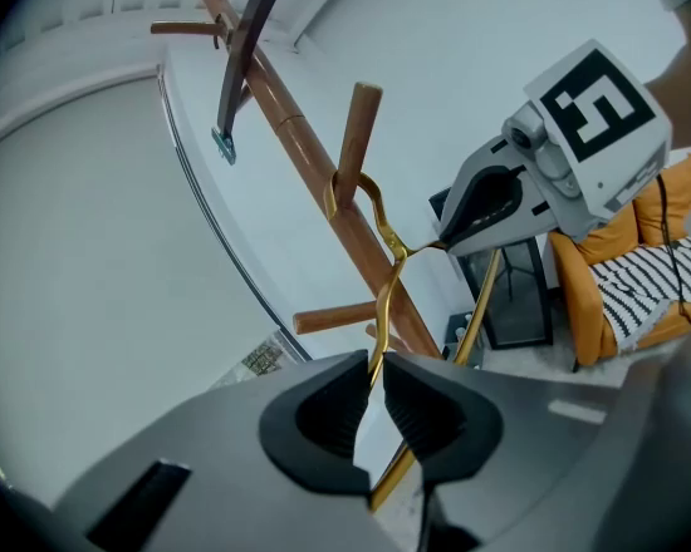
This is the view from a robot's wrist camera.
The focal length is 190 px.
- camera-to-hook at [347, 192] distance: 0.15 m
- distance camera to the upward peg: 0.10 m
